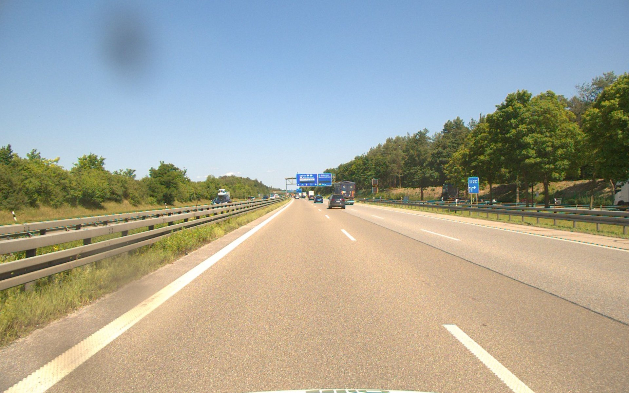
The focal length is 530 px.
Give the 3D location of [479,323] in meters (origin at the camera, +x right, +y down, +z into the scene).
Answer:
(1.89, 1.48, 6.28)

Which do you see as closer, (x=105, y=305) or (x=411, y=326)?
(x=411, y=326)

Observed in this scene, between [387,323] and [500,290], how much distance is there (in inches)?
120

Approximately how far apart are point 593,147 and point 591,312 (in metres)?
35.8

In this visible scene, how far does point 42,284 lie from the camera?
7.12 m

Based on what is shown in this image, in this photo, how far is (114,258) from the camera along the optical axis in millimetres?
10257

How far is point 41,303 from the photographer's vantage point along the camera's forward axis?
6.36 metres

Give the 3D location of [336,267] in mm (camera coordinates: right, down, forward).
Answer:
(366, 1491, 11164)

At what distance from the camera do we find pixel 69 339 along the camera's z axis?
17.8 feet

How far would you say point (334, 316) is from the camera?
662 centimetres

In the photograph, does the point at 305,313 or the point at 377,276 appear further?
the point at 377,276

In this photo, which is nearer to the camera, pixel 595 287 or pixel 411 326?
pixel 411 326

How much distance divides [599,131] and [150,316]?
1472 inches

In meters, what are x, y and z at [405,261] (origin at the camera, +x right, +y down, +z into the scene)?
(2.01, 1.51, 12.34)

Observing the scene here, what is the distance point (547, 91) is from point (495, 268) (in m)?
45.3

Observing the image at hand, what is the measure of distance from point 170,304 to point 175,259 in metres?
5.07

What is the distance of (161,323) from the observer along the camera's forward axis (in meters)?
6.13

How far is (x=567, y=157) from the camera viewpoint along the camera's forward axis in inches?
1941

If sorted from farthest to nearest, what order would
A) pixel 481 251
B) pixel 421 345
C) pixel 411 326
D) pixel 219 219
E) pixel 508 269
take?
pixel 219 219
pixel 481 251
pixel 508 269
pixel 411 326
pixel 421 345

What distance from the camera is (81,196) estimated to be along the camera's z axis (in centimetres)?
7285

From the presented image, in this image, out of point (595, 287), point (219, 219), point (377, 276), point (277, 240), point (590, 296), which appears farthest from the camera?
point (219, 219)

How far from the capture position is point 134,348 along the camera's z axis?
16.8ft

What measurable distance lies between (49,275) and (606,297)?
814cm
